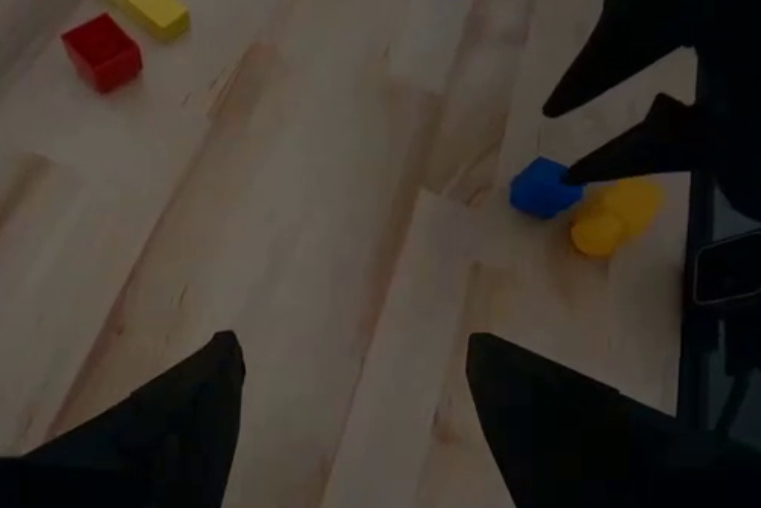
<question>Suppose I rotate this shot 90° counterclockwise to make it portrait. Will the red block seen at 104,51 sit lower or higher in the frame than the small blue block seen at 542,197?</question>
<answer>lower</answer>
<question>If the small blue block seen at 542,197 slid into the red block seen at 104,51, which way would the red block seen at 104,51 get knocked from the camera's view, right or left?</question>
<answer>left</answer>
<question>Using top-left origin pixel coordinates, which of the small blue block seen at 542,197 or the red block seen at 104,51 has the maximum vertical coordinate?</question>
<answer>the small blue block</answer>
